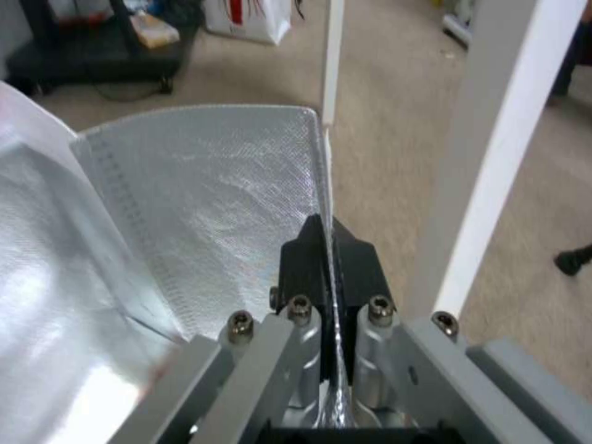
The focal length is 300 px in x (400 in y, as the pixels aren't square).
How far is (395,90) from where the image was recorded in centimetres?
88.4

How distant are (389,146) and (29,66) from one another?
927 millimetres

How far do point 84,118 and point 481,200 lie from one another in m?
0.896

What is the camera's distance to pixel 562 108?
2.720 ft

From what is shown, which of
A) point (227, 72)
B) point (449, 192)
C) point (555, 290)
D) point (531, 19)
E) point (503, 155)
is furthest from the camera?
point (227, 72)

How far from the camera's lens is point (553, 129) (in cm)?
75.3

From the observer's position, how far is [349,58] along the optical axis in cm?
102.2

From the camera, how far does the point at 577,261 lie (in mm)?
460

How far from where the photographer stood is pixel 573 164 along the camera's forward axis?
644 mm

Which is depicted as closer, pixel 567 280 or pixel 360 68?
pixel 567 280

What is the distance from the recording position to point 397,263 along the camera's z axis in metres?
0.483

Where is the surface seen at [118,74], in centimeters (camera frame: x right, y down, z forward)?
(-48.3, -30.2, 80.0)

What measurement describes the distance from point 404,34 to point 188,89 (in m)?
0.860

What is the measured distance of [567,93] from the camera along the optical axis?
0.896 meters

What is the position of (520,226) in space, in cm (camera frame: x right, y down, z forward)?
(39.7, 0.4, 53.1)

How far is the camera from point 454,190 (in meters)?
0.214

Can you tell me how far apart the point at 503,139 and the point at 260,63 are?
37.29 inches

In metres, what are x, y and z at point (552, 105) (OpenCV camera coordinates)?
(0.723, -0.252, 0.846)

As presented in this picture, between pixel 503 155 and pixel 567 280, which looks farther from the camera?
pixel 567 280

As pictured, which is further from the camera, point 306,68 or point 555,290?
point 306,68

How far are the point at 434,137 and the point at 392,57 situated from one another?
42.5 centimetres

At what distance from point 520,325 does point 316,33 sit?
1081mm

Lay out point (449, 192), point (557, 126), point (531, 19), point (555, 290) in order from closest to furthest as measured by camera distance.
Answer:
point (531, 19), point (449, 192), point (555, 290), point (557, 126)
